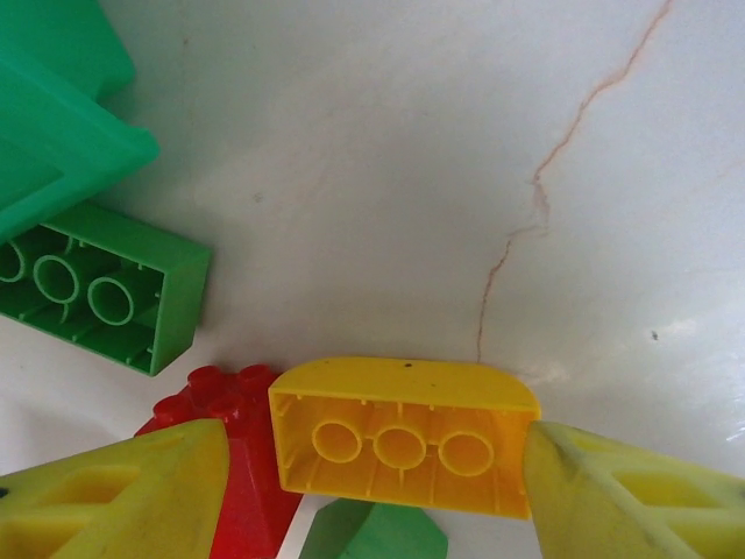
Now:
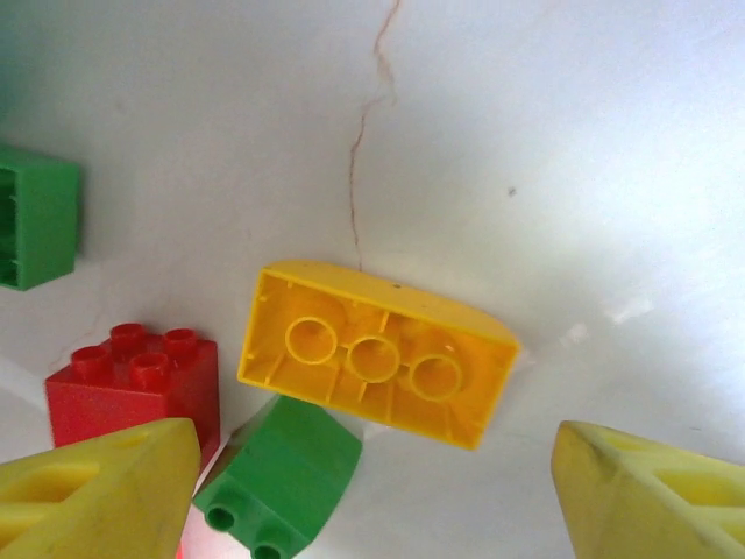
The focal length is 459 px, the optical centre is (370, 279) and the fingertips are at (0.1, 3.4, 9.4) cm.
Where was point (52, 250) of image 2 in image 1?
[178, 334]
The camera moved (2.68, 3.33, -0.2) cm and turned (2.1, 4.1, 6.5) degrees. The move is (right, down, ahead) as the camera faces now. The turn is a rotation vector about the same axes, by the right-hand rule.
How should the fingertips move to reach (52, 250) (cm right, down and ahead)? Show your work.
Match in image 1: (178, 334)
Lens distortion: small
Corrected for the turn = (178, 334) rotated by (-2.1, -4.1, -6.5) degrees = (146, 377)
Shift in y = 377 - 250 = 127 px
Pixels from centre = 377 - 279 = 98 px
Depth = (focal length * move down - pixels from centre * move ahead) / shift = (459 * 3.33 - 98 * (-0.2)) / 127 = (1528.47 - (-19.6)) / 127 = 1548.07 / 127 = 12.2 cm
Right of the camera = (x - centre x) * depth / focal length = (52 - 370) * 12.2 / 459 = -8.5 cm
Down from the camera = (y - centre y) * depth / focal length = (250 - 279) * 12.2 / 459 = -0.8 cm
From the fingertips = (right, down, depth) - fingertips = (-8.5, -0.8, 12.2) - (0.1, 3.4, 9.4) = (-8.6, -4.2, 2.8) cm
Between the fingers? no
